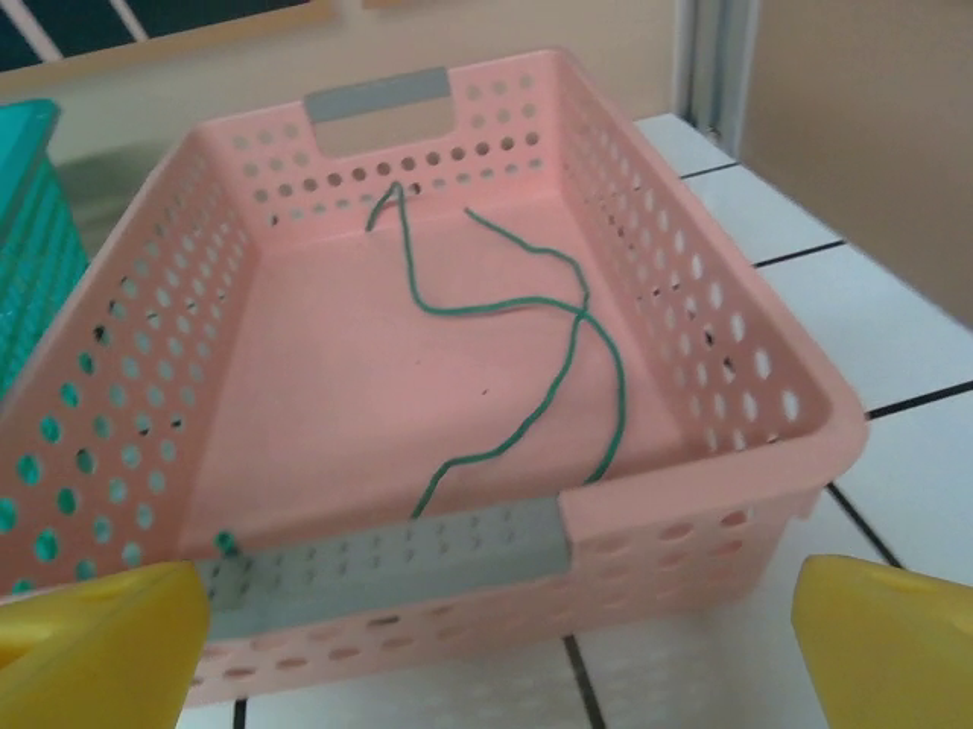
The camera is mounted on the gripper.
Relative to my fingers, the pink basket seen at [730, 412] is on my right.
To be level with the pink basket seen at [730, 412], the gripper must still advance 83 millimeters.
